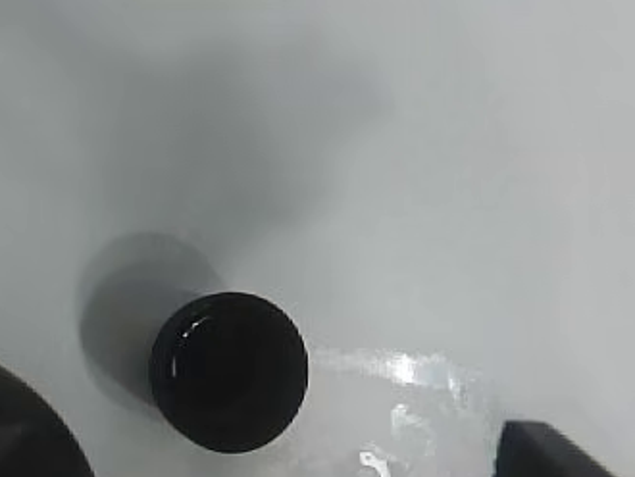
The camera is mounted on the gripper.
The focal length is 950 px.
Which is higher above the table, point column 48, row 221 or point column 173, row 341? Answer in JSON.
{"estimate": "point column 173, row 341"}
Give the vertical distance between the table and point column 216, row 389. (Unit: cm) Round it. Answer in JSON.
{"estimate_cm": 2}
